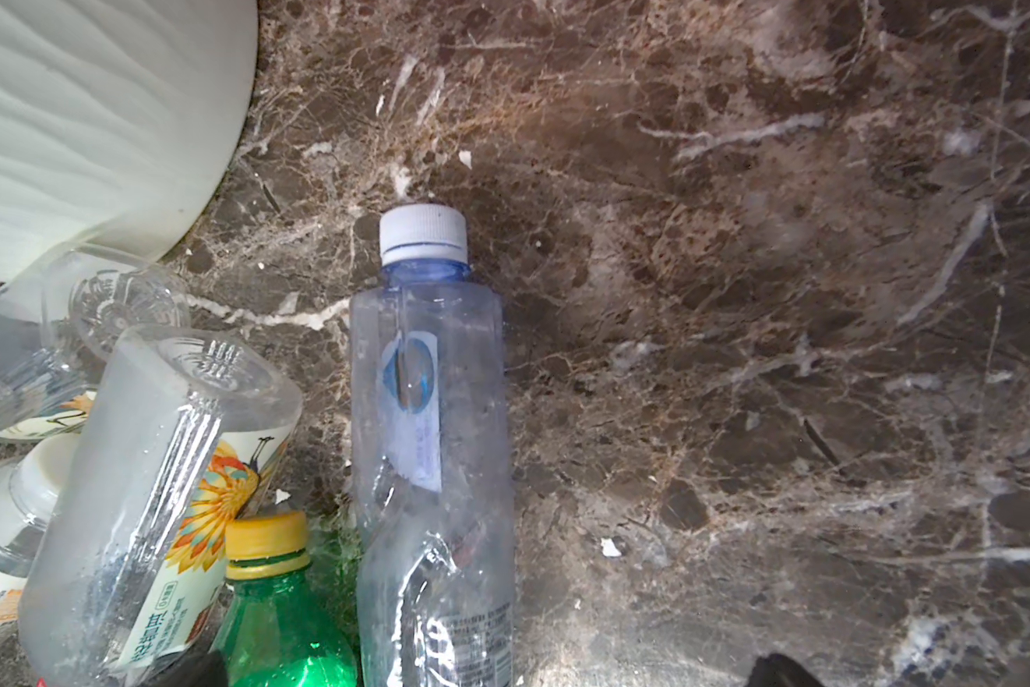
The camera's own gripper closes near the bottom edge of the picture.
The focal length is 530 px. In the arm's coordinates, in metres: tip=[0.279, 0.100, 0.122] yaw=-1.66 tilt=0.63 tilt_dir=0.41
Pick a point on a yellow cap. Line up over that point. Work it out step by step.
Yellow cap: at (258, 537)
Spot straight below the gripper: (580, 547)
Offset right in the image ≈ -0.113 m
Offset up in the image ≈ 0.003 m
Image right, in the arm's axes = (cos(yaw), sin(yaw)) = (cos(-1.66), sin(-1.66)) = (-0.089, -0.996)
Image up, in the arm's axes = (-sin(yaw), cos(yaw)) = (0.996, -0.089)
Move = offset right × image right + offset up × image up = -0.113 × (-0.089, -0.996) + 0.003 × (0.996, -0.089) = (0.013, 0.112) m
Target = tip + move = (0.279, 0.100) + (0.013, 0.112) = (0.292, 0.212) m
Distance to move = √(0.013² + 0.112²) = 0.113 m
Already lined up (within 0.02 m)? 0.113 ≥ 0.02, so no
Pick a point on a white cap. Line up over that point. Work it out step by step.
White cap: at (424, 232)
Spot straight below the gripper: (580, 547)
Offset right in the image ≈ -0.045 m
Offset up in the image ≈ 0.104 m
Image right, in the arm's axes = (cos(yaw), sin(yaw)) = (cos(-1.66), sin(-1.66)) = (-0.089, -0.996)
Image up, in the arm's axes = (-sin(yaw), cos(yaw)) = (0.996, -0.089)
Move = offset right × image right + offset up × image up = -0.045 × (-0.089, -0.996) + 0.104 × (0.996, -0.089) = (0.108, 0.036) m
Target = tip + move = (0.279, 0.100) + (0.108, 0.036) = (0.387, 0.136) m
Distance to move = √(0.108² + 0.036²) = 0.114 m
Already lined up (within 0.02 m)? 0.114 ≥ 0.02, so no
